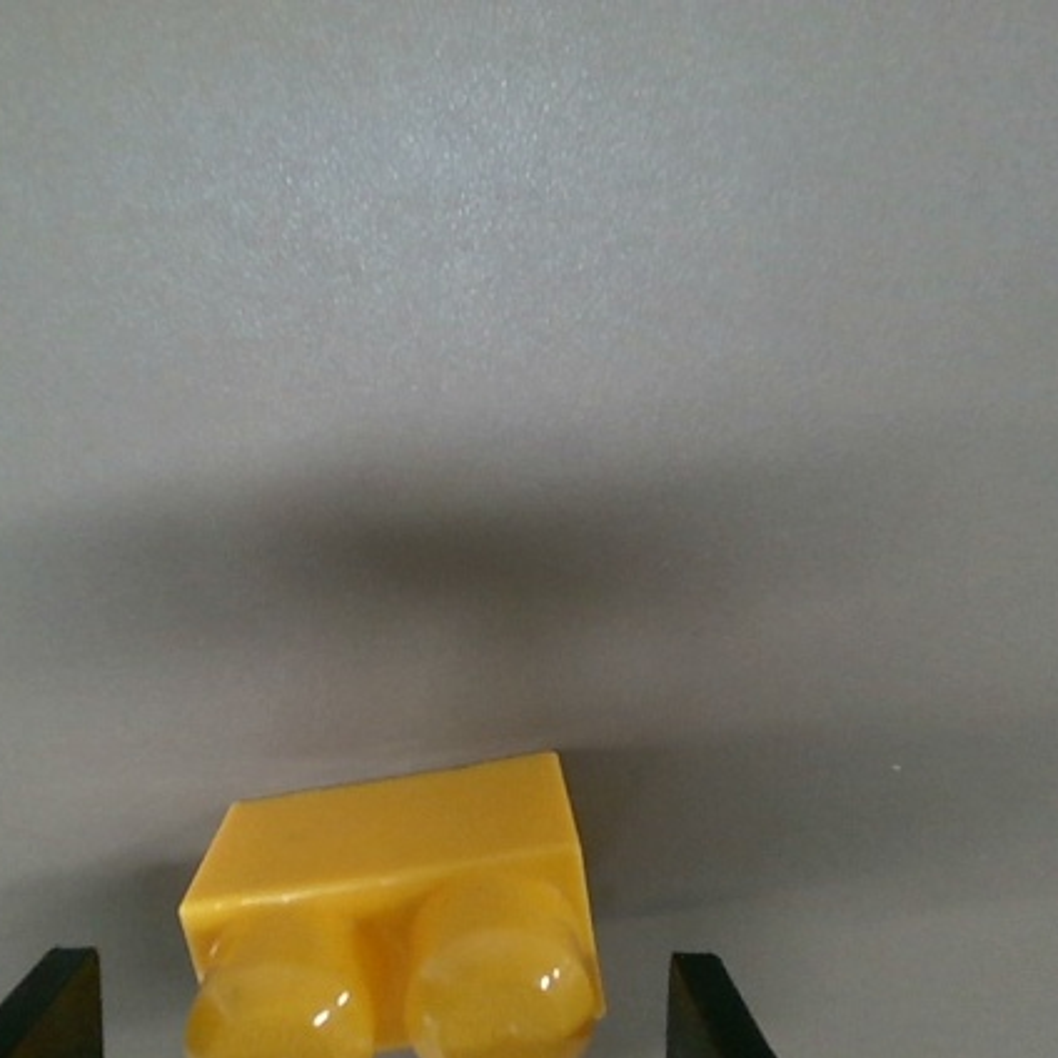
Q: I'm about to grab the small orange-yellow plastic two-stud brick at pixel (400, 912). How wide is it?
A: About 2.3 inches across.
